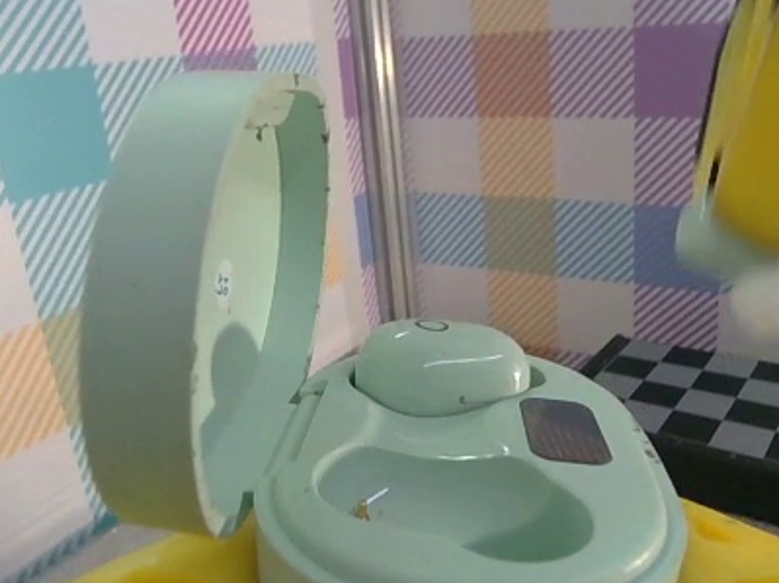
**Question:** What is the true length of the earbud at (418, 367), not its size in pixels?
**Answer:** 20 millimetres

